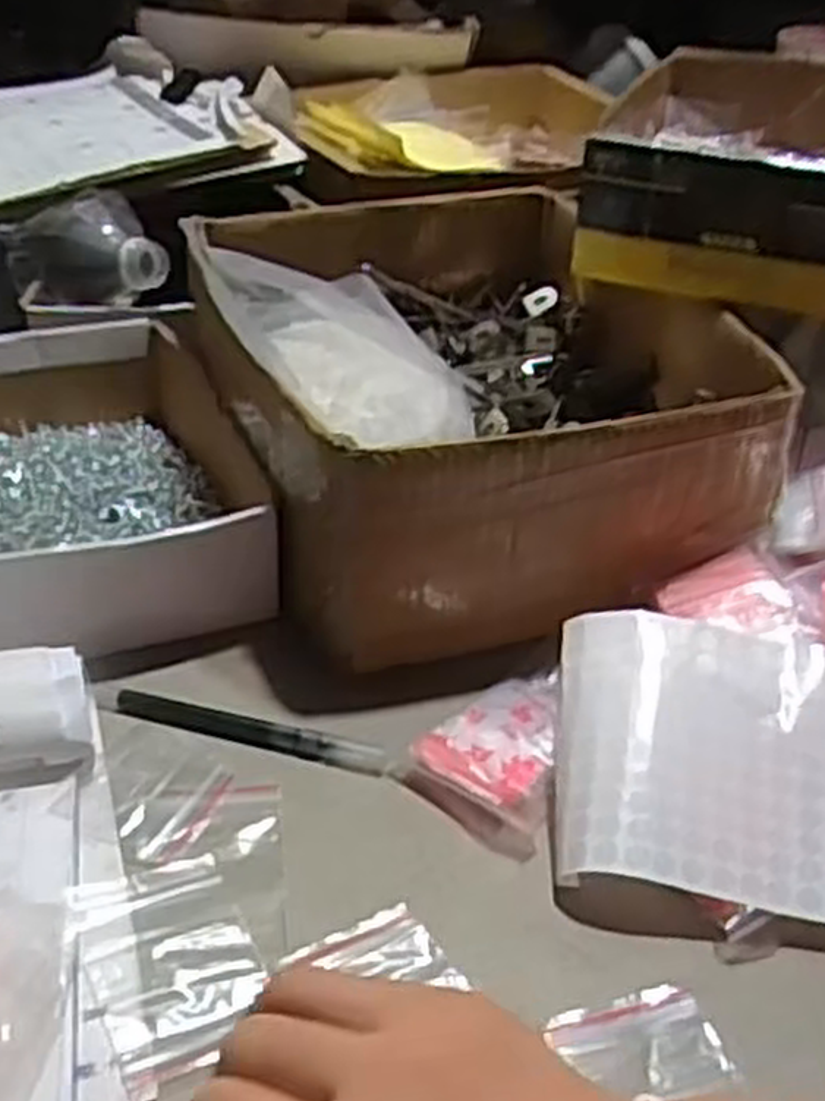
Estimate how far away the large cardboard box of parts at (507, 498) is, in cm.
65.8
